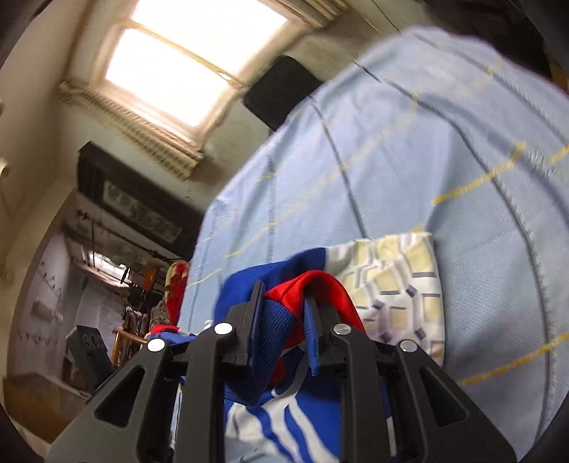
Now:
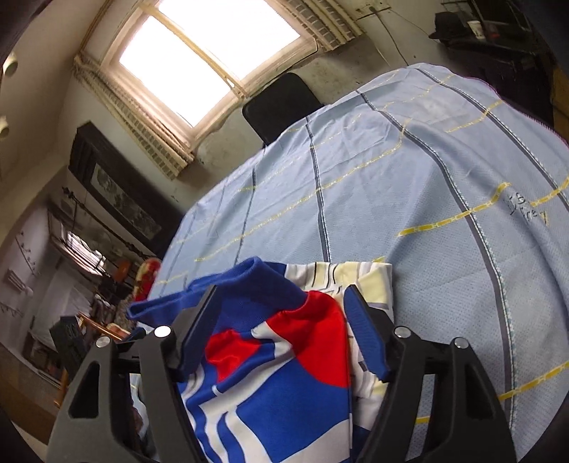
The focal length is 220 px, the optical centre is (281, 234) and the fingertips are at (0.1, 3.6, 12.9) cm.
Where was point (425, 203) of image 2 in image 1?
[451, 169]
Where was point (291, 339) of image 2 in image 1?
[347, 321]
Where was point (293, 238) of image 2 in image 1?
[326, 219]
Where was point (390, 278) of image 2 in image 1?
[432, 247]
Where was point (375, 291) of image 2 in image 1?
[421, 261]
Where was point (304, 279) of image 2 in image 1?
[347, 259]
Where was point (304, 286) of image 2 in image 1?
[348, 266]
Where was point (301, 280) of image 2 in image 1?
[344, 261]
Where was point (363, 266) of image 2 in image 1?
[404, 238]
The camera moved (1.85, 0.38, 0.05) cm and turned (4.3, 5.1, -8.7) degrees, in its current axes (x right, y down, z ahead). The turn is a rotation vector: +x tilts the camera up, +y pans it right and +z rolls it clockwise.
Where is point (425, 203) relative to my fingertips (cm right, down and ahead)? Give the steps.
Same point in image 1: (451, 169)
Lens distortion: too large to triangulate
Depth by eye ≈ 17.4 cm
Right of the camera ≈ 13.6 cm
Down from the camera ≈ -2.9 cm
Offset = (right, down, depth) − fingertips = (13.6, -2.9, 17.4) − (0.1, 3.6, 12.9) = (13.5, -6.5, 4.5) cm
Would the fingertips close on that exact spot? no
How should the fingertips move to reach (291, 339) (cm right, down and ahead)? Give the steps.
Same point in image 1: (347, 321)
Lens distortion: too large to triangulate
Depth by eye ≈ 15.5 cm
Right of the camera ≈ 0.7 cm
Down from the camera ≈ 8.1 cm
Offset = (right, down, depth) − fingertips = (0.7, 8.1, 15.5) − (0.1, 3.6, 12.9) = (0.6, 4.5, 2.6) cm
Would the fingertips close on that exact spot? no
